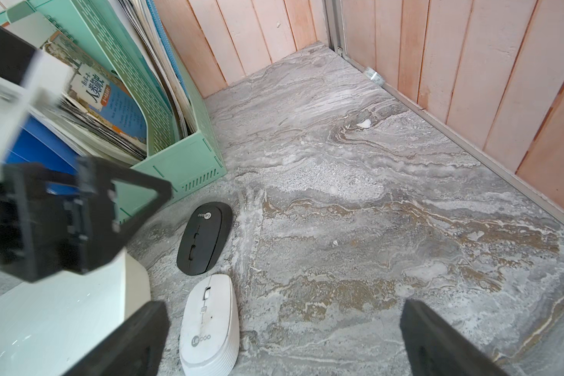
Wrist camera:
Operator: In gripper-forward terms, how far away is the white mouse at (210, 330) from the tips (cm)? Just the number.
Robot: 9.9
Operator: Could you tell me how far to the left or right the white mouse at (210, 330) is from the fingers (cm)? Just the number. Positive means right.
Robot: -7.7
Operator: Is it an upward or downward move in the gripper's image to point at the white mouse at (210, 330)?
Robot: down
